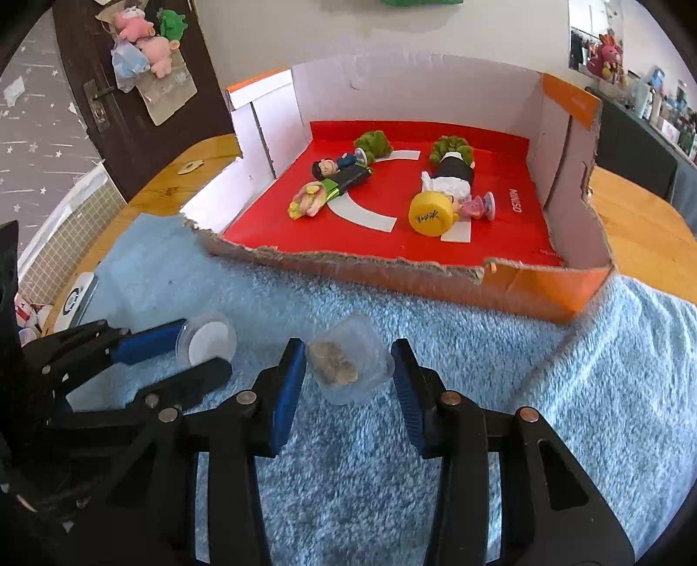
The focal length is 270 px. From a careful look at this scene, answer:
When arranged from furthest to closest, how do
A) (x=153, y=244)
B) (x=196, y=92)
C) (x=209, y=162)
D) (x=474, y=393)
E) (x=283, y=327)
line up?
(x=196, y=92)
(x=209, y=162)
(x=153, y=244)
(x=283, y=327)
(x=474, y=393)

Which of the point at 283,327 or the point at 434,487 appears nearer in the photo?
the point at 434,487

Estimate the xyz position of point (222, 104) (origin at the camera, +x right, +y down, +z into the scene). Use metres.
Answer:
(-0.725, -1.015, 1.211)

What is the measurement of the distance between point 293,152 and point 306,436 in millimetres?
283

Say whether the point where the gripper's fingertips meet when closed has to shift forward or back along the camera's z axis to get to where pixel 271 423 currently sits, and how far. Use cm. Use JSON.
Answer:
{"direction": "back", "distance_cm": 6.1}

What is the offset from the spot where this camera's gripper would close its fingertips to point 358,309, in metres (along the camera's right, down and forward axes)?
(0.006, -0.019, 0.021)

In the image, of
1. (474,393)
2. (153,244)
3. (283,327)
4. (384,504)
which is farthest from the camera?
(153,244)

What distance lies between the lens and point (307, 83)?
0.806ft

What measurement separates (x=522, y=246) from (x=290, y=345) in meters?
0.158

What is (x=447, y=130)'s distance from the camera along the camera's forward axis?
24.0 centimetres

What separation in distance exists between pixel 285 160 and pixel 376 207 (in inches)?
5.41

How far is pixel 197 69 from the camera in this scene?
933mm

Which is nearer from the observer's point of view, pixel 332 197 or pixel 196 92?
pixel 332 197

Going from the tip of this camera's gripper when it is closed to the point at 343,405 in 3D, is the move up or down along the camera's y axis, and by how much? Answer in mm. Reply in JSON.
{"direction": "down", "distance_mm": 26}

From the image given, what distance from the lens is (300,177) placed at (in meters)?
0.255

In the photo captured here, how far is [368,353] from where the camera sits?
4.28 inches

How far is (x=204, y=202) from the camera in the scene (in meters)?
0.190

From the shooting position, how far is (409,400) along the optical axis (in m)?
0.085

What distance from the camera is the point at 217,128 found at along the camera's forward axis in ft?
4.076

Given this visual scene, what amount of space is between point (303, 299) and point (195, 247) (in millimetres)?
131

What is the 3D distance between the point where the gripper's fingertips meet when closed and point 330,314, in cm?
2.9

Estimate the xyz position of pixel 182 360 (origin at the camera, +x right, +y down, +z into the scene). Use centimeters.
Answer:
(-10.0, 5.0, 13.5)

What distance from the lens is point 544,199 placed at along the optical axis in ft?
0.581

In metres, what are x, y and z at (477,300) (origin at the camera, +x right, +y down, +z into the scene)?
(0.068, 0.012, 0.128)

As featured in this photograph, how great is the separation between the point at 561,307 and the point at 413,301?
0.275 feet

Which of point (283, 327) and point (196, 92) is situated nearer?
point (283, 327)

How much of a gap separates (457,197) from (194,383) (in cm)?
20.1
